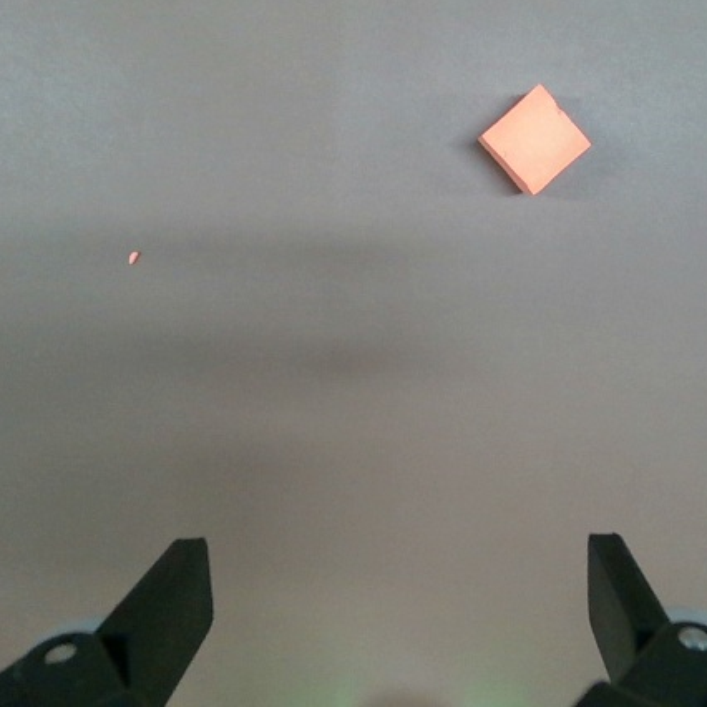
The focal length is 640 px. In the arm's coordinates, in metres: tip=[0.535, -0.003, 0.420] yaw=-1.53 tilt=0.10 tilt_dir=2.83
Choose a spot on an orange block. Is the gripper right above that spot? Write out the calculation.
Orange block: pixel (535, 141)
Going straight down, the gripper lands at: (441, 278)
Error right in the picture ≈ 0.076 m
Error up in the picture ≈ 0.117 m
Picture right, in the arm's axes = (cos(yaw), sin(yaw)) = (cos(-1.53), sin(-1.53)) = (0.041, -0.999)
Picture up, in the arm's axes = (-sin(yaw), cos(yaw)) = (0.999, 0.041)
Move = error right × picture right + error up × picture up = 0.076 × (0.041, -0.999) + 0.117 × (0.999, 0.041) = (0.120, -0.071) m
Goal = tip + move = (0.535, -0.003) + (0.120, -0.071) = (0.655, -0.074) m
Length of the move = √(0.120² + (-0.071)²) = 0.139 m
Lined up (within 0.02 m)? 0.139 ≥ 0.02, so no
